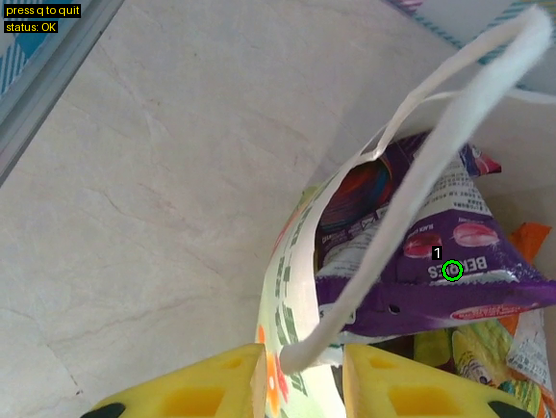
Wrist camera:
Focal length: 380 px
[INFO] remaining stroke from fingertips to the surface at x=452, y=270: 7 cm
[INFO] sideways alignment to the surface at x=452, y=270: 6 cm to the right
